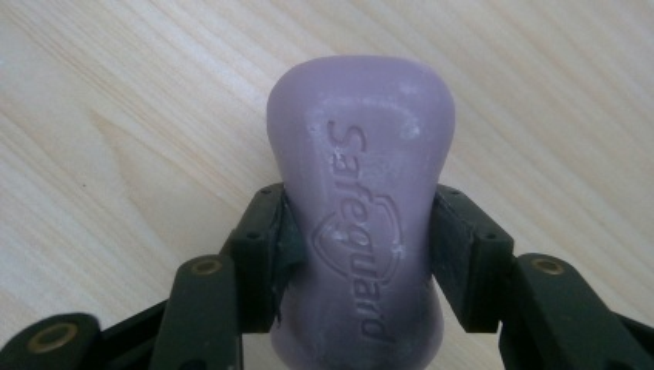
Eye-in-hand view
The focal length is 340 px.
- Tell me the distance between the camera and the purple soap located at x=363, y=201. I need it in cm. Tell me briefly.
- Roughly 7.6 centimetres.
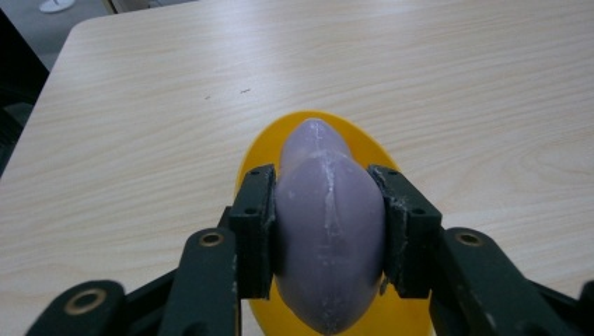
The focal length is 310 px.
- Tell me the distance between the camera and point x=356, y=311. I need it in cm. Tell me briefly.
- Roughly 7.6 centimetres.
